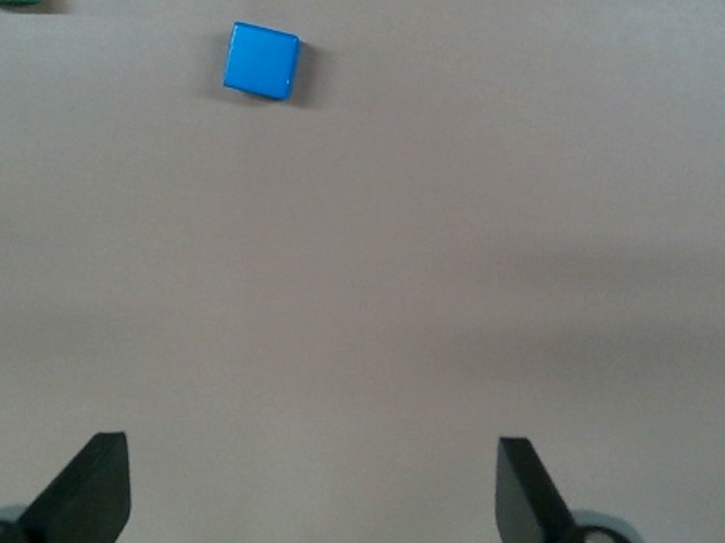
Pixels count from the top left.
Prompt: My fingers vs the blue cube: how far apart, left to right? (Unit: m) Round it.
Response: Left: 0.06 m

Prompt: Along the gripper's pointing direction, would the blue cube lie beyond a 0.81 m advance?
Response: No

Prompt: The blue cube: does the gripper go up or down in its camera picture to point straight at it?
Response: Up

